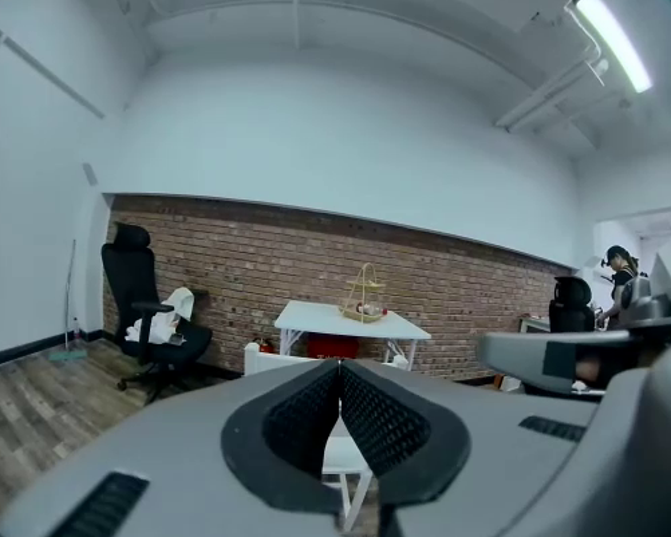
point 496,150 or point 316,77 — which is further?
point 496,150

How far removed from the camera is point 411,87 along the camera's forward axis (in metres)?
1.365

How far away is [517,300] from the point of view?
1.697 m

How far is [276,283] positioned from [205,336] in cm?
63.7

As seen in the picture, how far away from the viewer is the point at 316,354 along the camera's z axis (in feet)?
4.398

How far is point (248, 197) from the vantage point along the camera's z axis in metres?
1.296

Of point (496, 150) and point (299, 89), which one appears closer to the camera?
point (299, 89)

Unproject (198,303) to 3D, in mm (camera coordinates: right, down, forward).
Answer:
(-1069, 282, 1413)

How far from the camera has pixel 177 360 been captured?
0.911 metres

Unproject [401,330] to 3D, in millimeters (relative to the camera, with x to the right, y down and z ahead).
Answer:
(354, 337, 1052)

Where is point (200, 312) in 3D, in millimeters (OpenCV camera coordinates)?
(-1063, 357, 1416)

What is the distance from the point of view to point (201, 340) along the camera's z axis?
1.172 meters

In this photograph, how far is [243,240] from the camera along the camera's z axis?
1.430 meters

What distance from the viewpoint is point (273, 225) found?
1.447 m

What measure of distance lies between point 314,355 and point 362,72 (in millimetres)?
2328

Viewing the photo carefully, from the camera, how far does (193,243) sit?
1.391m

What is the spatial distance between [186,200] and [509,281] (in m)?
3.047

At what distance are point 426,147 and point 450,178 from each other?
0.320 m

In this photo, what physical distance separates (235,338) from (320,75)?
2263 millimetres

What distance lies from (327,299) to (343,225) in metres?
0.568

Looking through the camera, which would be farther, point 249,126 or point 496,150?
point 496,150
